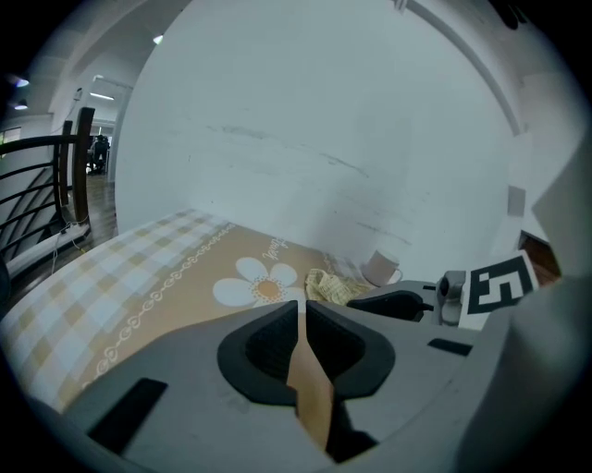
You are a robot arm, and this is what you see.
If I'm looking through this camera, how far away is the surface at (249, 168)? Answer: 37.4 cm
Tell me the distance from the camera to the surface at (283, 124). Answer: 33.0 cm
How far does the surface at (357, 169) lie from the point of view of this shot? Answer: 37.6 cm
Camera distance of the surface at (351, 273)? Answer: 39.4 cm
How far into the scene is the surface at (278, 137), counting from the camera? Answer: 34.4 cm
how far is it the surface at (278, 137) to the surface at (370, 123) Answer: 27.6 cm
